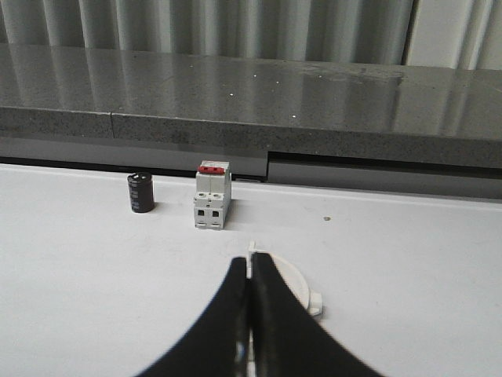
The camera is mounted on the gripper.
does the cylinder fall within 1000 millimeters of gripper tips yes
